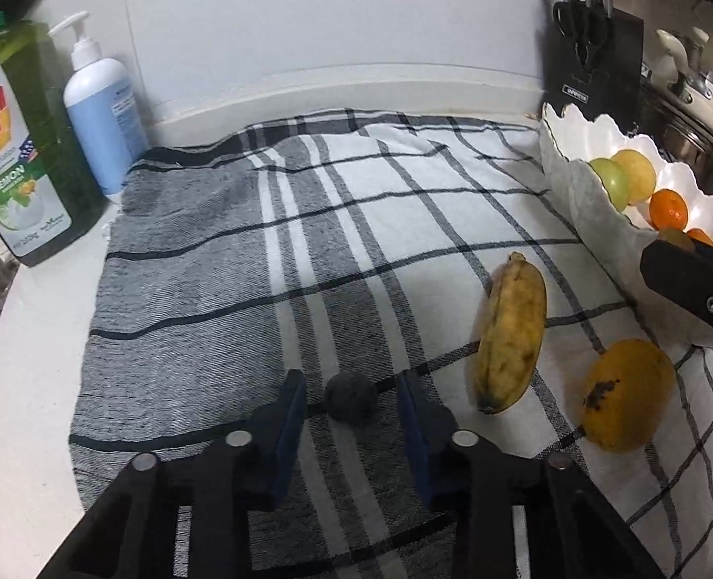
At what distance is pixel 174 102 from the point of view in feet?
0.82

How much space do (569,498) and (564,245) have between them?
0.643 ft

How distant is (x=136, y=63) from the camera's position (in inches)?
7.87

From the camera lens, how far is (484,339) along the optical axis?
130mm

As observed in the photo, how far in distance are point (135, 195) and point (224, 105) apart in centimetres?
13.2

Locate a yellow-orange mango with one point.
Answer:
[623, 394]

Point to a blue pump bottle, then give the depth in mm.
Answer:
(103, 119), 170 mm

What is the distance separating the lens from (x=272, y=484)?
0.06 m

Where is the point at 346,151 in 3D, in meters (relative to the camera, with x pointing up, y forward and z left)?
(0.121, 0.265, 0.008)

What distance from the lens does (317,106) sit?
301 millimetres

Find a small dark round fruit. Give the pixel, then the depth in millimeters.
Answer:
[351, 398], 120 millimeters

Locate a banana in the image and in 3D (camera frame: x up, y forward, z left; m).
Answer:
(513,329), at (-0.016, 0.125, -0.066)

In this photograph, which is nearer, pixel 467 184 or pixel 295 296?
pixel 295 296

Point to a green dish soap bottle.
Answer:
(13, 150)

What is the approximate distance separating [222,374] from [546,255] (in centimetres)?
20.7

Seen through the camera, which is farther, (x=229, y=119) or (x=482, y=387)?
(x=229, y=119)

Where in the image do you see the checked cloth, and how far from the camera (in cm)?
(197, 308), 15.9 cm

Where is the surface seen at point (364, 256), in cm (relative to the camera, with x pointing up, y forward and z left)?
(1.9, 18.6, -0.5)

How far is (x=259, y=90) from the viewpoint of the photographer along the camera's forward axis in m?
0.27

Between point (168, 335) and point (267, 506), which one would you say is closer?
point (267, 506)

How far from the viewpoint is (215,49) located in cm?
22.8

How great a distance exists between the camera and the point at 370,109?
321 mm

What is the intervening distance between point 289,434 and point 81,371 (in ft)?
0.44
